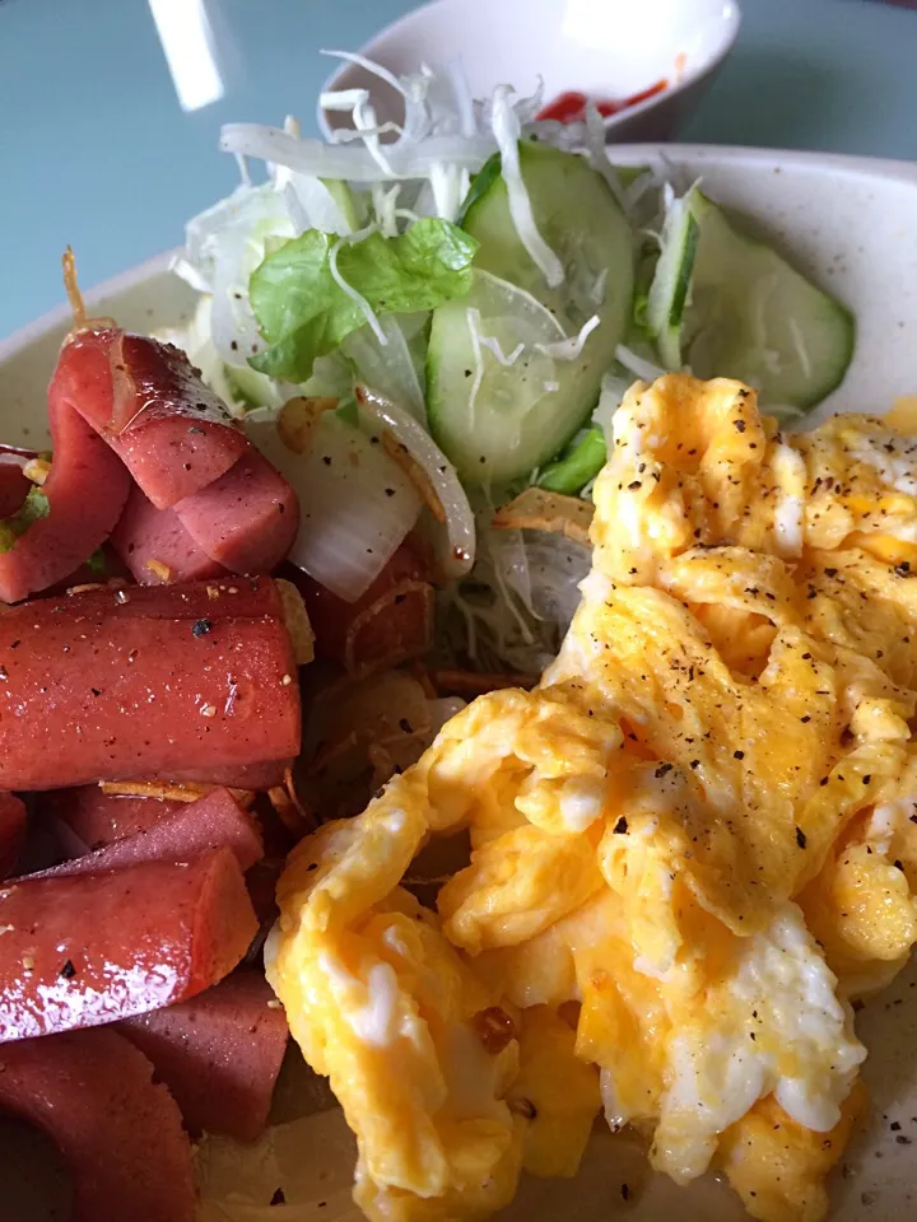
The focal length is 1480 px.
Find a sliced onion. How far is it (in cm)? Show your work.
Pixel: (433, 472)
Opposite edges: (362, 386), (474, 556)
Apparent span = sqrt((474 - 362)**2 + (556 - 386)**2) = 204 px
Physical span ~ 3.5 cm
Depth = focal length * physical span / apparent span = 1480 * 3.5 / 204 = 25.4 cm
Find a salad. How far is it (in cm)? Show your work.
Pixel: (475, 335)
Opposite edges: (170, 335), (847, 360)
Apparent span = sqrt((847 - 170)**2 + (360 - 335)**2) = 677 px
Physical span ~ 12.2 cm
Depth = focal length * physical span / apparent span = 1480 * 12.2 / 677 = 26.7 cm
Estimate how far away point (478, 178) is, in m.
0.26
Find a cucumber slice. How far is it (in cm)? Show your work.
Pixel: (529, 315)
Opposite edges: (478, 483), (577, 157)
Apparent span = sqrt((577 - 478)**2 + (483 - 157)**2) = 341 px
Physical span ~ 6.0 cm
Depth = focal length * physical span / apparent span = 1480 * 6.0 / 341 = 26.0 cm
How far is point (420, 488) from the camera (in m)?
0.25
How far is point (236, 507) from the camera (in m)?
0.23
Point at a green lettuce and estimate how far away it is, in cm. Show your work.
Pixel: (368, 270)
Opposite edges: (259, 323), (473, 239)
Apparent span = sqrt((473 - 259)**2 + (323 - 239)**2) = 230 px
Physical span ~ 4.0 cm
Depth = focal length * physical span / apparent span = 1480 * 4.0 / 230 = 25.7 cm
